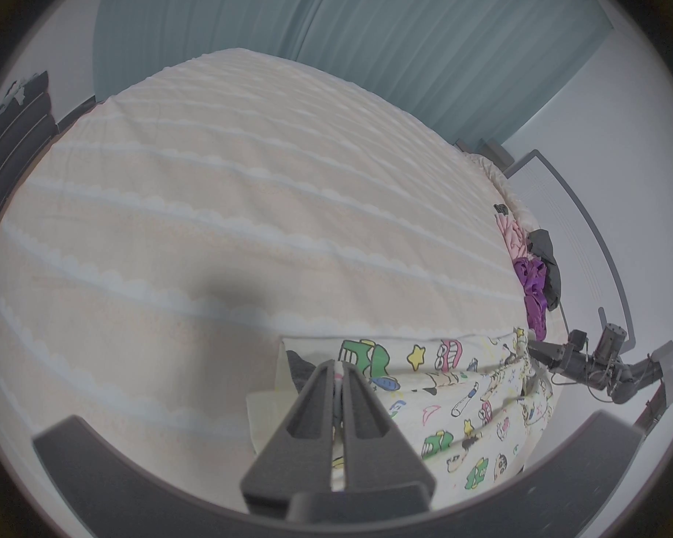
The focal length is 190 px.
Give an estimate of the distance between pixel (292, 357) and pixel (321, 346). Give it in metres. 0.023
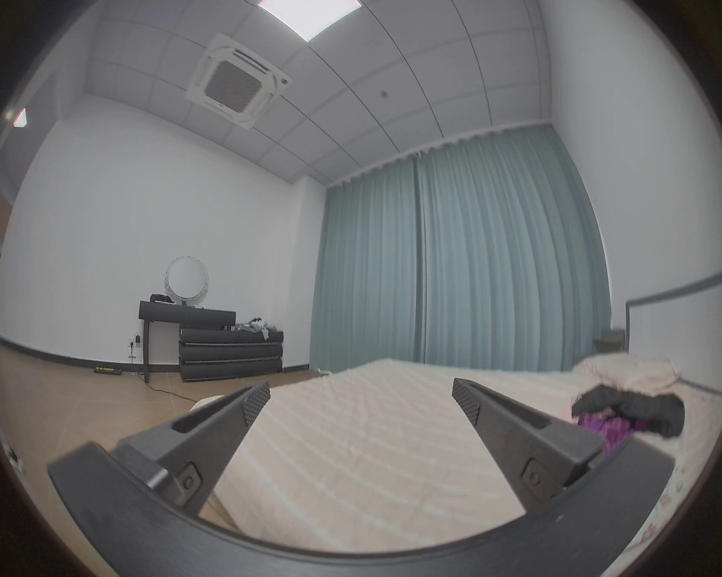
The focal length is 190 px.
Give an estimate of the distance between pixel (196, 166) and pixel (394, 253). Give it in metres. 2.727
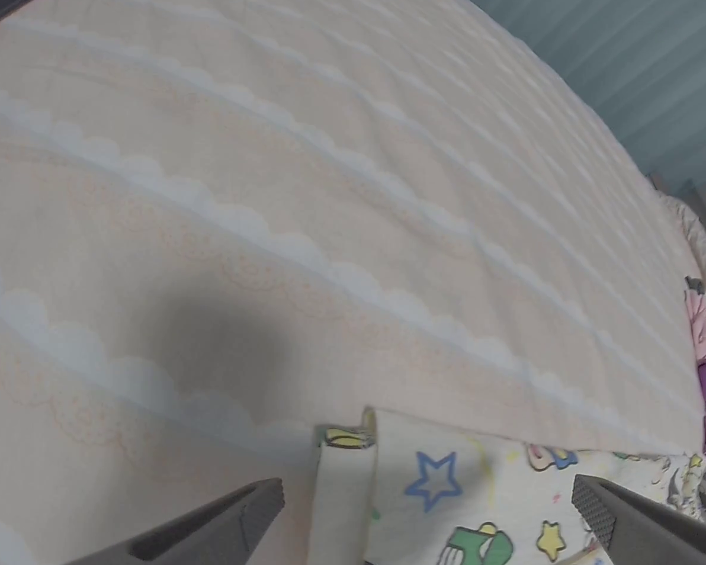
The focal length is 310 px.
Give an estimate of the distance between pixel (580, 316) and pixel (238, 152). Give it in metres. 0.271
